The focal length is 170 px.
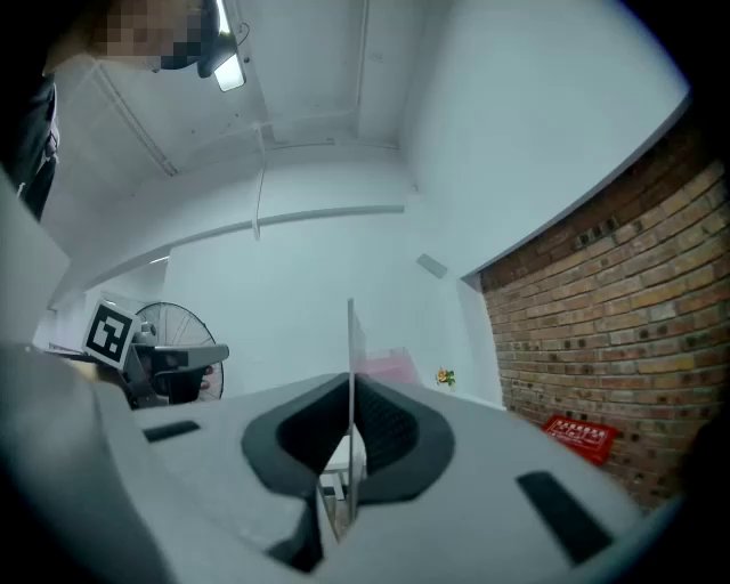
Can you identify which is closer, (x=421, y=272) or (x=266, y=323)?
(x=266, y=323)

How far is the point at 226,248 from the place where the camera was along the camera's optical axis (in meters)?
1.170

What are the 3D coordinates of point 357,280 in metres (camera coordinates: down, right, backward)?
(-0.083, -0.018, -1.181)

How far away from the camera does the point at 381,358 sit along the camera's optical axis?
100.2 centimetres

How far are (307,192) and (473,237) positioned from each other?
1270 mm

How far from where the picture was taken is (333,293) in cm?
114.3

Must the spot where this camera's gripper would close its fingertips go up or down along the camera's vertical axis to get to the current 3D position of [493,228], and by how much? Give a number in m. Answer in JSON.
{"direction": "up", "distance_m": 0.373}

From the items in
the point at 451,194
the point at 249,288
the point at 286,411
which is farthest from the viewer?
the point at 249,288

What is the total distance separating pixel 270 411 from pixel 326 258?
1.203 metres

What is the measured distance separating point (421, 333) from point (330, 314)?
0.624m

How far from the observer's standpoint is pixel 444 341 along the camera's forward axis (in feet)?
3.629

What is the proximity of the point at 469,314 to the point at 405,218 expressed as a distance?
901mm

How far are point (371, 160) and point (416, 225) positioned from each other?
2.891 feet

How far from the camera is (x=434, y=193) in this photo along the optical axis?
1.137 m

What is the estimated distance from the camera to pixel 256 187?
4.103ft

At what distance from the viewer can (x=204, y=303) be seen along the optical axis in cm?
104.1

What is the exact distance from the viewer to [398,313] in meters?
1.139

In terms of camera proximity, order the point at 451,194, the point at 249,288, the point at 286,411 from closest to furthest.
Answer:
the point at 286,411
the point at 451,194
the point at 249,288

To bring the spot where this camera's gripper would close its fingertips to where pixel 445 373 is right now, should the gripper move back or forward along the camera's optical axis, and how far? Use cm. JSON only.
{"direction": "forward", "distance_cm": 70.1}

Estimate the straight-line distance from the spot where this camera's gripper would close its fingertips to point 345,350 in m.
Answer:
1.002

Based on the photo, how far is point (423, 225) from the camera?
1164 millimetres

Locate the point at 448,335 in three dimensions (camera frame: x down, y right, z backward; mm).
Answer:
(309, 625, -1119)

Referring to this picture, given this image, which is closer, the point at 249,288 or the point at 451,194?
the point at 451,194

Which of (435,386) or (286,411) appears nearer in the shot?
(286,411)

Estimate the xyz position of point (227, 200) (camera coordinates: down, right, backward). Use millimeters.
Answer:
(-829, -1192, -1218)

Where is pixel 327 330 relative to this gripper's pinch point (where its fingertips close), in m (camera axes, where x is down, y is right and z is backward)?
(0.191, -0.199, -0.972)

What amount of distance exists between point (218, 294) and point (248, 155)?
1527 millimetres
